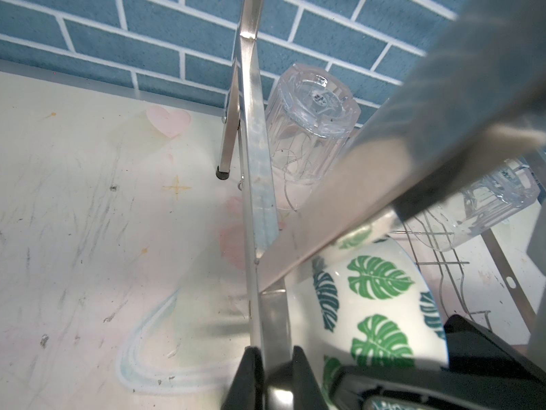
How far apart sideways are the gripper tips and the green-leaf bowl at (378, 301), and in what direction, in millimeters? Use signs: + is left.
-43
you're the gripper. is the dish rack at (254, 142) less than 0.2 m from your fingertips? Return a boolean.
true
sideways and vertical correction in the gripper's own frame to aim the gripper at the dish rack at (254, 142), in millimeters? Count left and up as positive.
[6, 72]
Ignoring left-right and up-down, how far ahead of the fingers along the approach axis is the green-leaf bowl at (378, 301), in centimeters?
0.7
